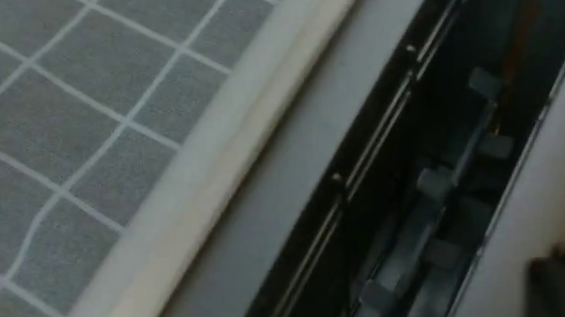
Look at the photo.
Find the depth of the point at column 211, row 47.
36 centimetres
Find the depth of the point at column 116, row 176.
33 centimetres
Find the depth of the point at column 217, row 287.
10 centimetres
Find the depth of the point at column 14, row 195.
33 centimetres
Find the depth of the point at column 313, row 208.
14 centimetres
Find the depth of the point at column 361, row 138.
15 centimetres
